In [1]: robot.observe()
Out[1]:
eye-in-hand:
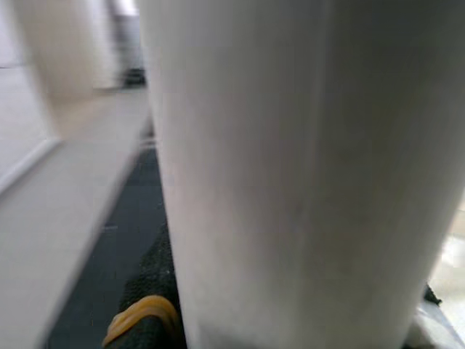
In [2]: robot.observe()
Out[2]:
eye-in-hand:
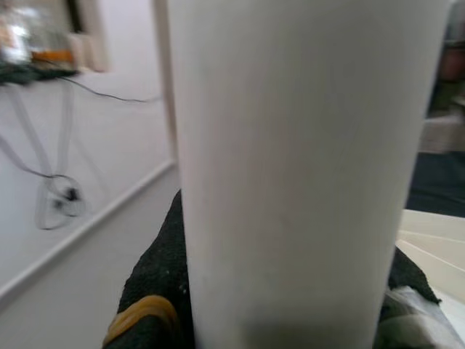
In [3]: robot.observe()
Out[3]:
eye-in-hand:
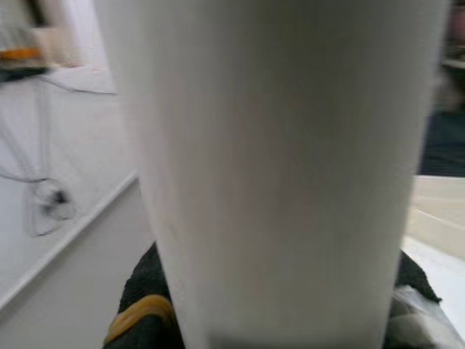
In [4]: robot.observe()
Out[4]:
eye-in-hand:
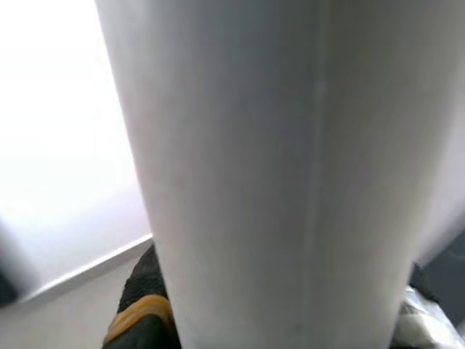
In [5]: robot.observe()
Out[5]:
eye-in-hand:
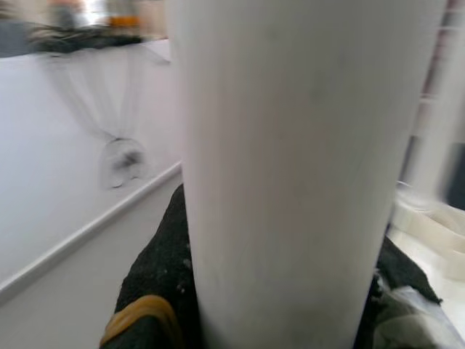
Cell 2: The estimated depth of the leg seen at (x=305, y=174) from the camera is 5.3 cm.
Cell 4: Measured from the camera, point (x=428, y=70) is 4.3 cm away.
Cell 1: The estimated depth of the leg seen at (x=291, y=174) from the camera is 4.9 cm.
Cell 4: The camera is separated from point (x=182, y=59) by 4.1 cm.
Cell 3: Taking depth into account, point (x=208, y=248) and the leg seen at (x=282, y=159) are 2.4 cm apart.
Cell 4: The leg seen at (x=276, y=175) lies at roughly 4.5 cm from the camera.
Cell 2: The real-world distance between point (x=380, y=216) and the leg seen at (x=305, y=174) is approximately 1.8 cm.
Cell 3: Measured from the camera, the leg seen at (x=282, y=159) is 5.1 cm away.
